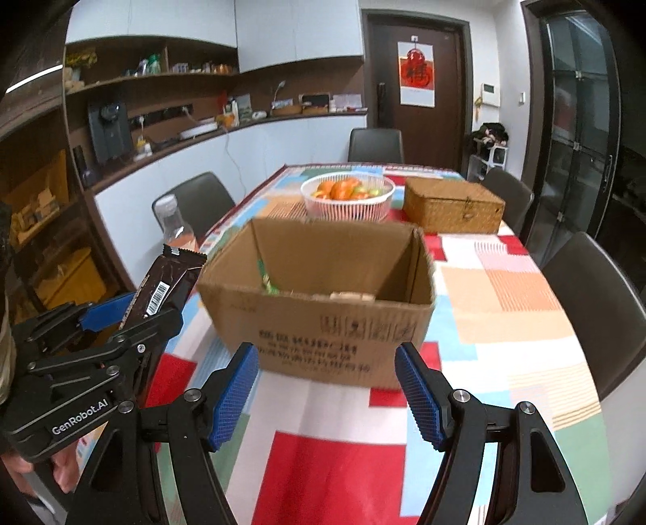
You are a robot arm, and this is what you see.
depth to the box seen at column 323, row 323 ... 8.4 in.
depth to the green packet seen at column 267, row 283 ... 15.2 in.
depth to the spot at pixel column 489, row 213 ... 20.5 in.
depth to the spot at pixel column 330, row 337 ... 8.8 in.
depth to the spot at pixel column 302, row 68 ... 63.2 in.
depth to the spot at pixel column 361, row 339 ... 8.5 in.
